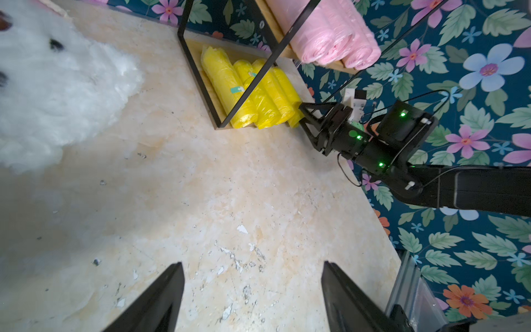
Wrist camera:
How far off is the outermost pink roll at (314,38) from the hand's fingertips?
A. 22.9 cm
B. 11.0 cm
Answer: A
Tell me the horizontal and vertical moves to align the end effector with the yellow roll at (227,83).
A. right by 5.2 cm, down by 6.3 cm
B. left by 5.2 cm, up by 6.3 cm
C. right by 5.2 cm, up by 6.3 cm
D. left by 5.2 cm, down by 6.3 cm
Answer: B
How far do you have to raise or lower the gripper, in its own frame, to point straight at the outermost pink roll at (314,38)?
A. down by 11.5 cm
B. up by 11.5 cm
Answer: B
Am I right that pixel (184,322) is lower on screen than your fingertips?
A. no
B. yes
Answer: B
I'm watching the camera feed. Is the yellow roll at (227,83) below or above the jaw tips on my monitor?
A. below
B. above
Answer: B
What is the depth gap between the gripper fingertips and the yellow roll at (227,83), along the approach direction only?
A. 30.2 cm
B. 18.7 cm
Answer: A
